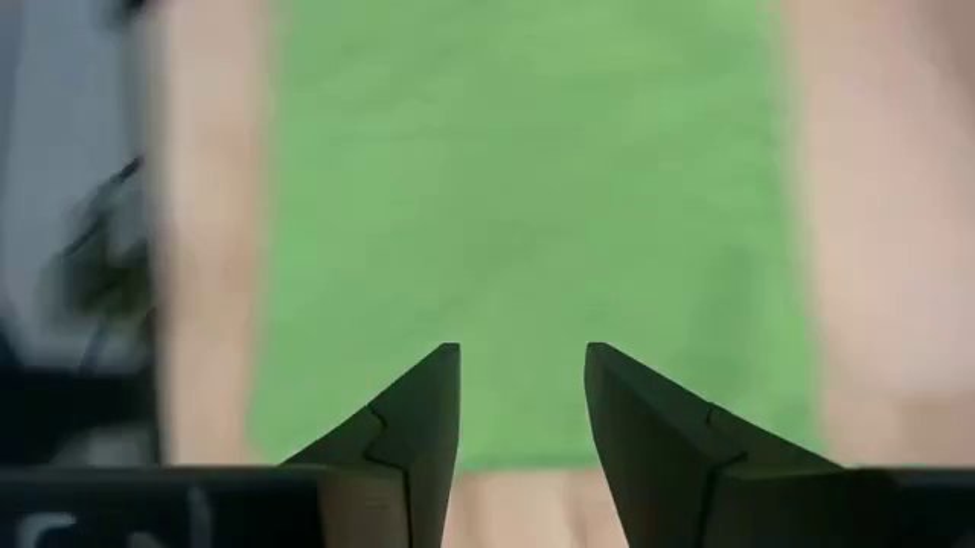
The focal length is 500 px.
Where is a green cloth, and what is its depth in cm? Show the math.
Pixel: (529, 207)
Edge pixels: (271, 234), (791, 234)
Span in pixels = 791 - 271 = 520 px
Real span ≈ 29.1 cm
Depth = focal length * real span / span in pixels = 500 * 29.1 / 520 = 28.0 cm
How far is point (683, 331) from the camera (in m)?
0.227
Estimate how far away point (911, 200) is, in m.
0.208
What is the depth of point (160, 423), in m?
0.316
